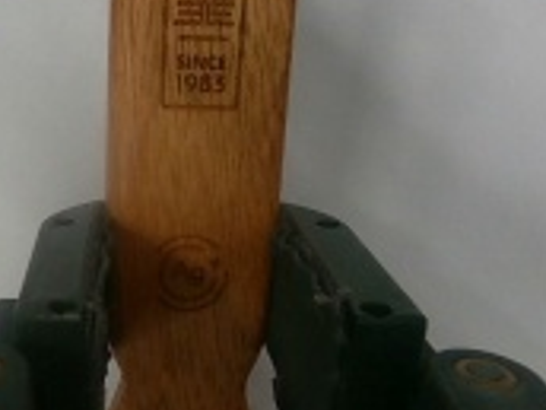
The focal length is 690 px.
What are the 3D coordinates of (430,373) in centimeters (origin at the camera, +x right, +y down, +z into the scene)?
(1.6, 1.8, 7.7)

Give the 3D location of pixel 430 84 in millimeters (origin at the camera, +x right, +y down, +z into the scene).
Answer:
(33, -26, 163)

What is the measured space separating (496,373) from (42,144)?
0.104 meters

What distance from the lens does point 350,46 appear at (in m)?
0.160

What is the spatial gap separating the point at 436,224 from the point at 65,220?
3.63 inches

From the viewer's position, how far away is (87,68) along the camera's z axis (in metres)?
0.148

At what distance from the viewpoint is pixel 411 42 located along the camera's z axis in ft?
0.535

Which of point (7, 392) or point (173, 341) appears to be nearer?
point (7, 392)

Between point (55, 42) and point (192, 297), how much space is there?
3.20 inches

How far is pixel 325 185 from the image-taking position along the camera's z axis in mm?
157

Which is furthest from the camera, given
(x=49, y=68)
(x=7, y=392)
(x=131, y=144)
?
(x=49, y=68)

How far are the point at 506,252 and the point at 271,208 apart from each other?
86 millimetres

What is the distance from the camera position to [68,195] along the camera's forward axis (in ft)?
0.479

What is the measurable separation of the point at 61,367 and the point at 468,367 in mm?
43

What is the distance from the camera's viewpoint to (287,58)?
9.1cm

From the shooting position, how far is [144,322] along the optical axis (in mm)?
93

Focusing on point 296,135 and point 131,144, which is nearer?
point 131,144

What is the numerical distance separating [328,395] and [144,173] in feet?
0.116

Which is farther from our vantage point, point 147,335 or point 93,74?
point 93,74

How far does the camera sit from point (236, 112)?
9.0cm

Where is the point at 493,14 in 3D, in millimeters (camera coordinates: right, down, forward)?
(47, -42, 167)

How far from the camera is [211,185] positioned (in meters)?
0.091

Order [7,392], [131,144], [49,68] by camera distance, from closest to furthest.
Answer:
[7,392] < [131,144] < [49,68]
